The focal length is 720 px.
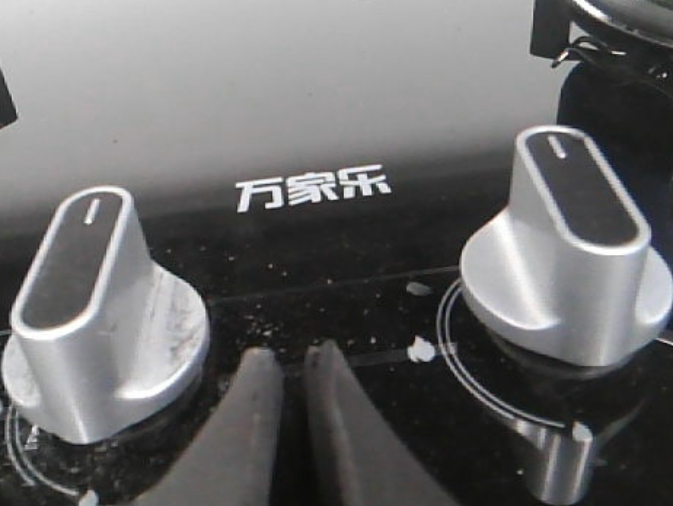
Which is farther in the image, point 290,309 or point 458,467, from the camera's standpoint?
point 290,309

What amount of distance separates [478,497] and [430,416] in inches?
0.76

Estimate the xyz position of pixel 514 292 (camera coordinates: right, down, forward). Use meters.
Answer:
(0.036, 0.008, 0.149)

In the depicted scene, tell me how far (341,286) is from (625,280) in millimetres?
73

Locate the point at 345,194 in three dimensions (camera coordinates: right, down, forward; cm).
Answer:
(0.3, -1.8, 21.6)

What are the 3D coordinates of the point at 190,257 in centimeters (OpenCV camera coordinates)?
(-4.1, 0.1, 19.9)

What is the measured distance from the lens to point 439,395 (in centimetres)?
15.8

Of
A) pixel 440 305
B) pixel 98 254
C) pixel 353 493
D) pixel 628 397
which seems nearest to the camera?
pixel 353 493

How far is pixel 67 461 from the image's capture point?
5.91 inches

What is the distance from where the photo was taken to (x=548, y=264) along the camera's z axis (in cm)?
14.1

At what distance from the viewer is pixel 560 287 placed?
0.456 ft

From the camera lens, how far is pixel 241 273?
0.192 m

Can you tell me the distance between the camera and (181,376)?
0.471 ft

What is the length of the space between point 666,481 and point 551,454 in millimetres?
20

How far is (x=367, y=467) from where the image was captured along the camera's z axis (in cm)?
8.1

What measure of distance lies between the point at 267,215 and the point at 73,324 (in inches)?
3.74

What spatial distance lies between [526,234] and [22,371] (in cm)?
10.3

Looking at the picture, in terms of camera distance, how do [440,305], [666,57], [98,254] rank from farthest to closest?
[666,57]
[440,305]
[98,254]

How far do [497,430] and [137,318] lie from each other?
0.249 feet

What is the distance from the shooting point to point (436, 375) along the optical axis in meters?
0.162

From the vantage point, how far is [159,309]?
0.152 meters

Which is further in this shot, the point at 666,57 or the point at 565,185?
the point at 666,57
